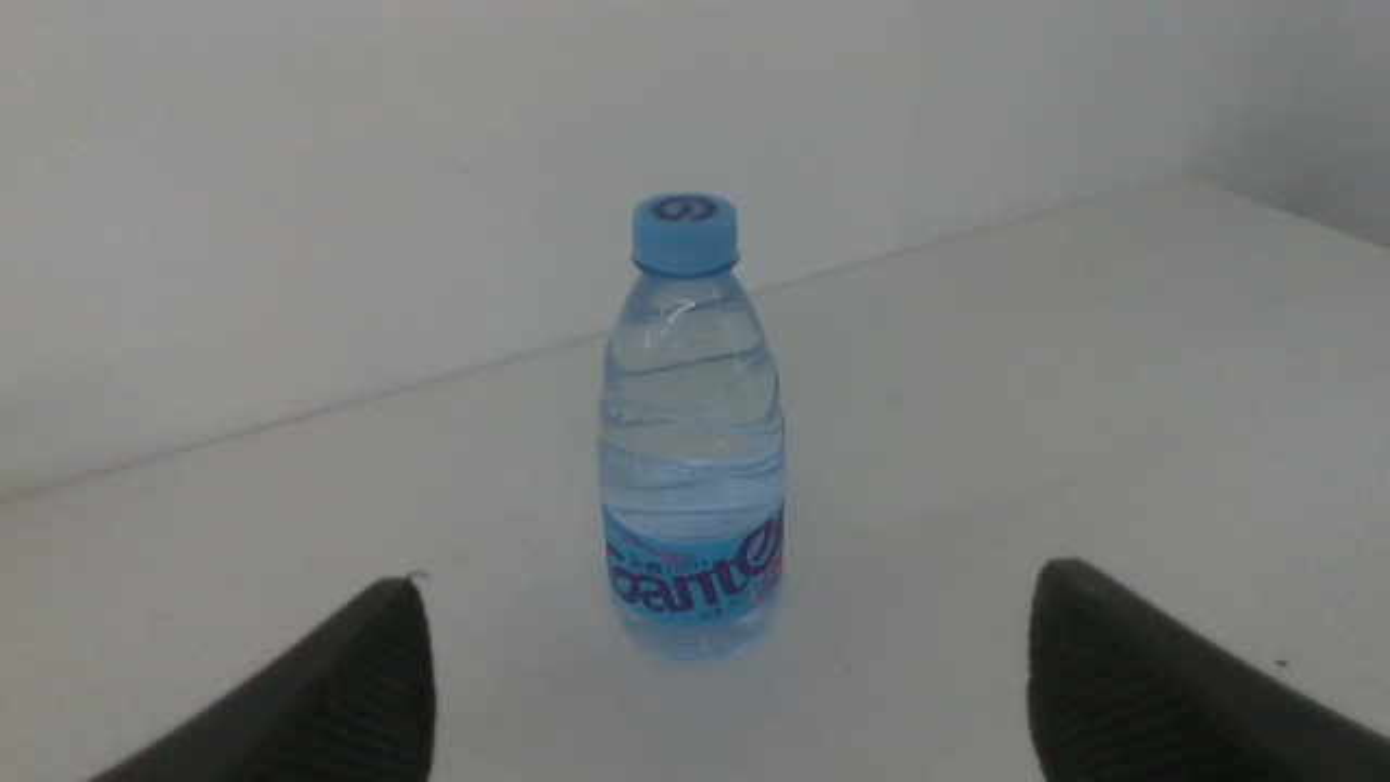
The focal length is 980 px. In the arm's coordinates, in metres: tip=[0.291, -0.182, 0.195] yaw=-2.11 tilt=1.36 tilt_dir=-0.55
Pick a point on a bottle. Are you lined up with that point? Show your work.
Bottle: pixel (689, 431)
Going straight down, the gripper lands: below the image
Error right in the image ≈ -0.003 m
Error up in the image ≈ 0.164 m
Image right, in the arm's axes = (cos(yaw), sin(yaw)) = (cos(-2.11), sin(-2.11)) = (-0.513, -0.858)
Image up, in the arm's axes = (-sin(yaw), cos(yaw)) = (0.858, -0.513)
Move = error right × image right + error up × image up = -0.003 × (-0.513, -0.858) + 0.164 × (0.858, -0.513) = (0.142, -0.082) m
Target = tip + move = (0.291, -0.182) + (0.142, -0.082) = (0.433, -0.264) m
Distance to move = √(0.142² + (-0.082)²) = 0.164 m
Lined up (within 0.02 m)? 0.164 ≥ 0.02, so no
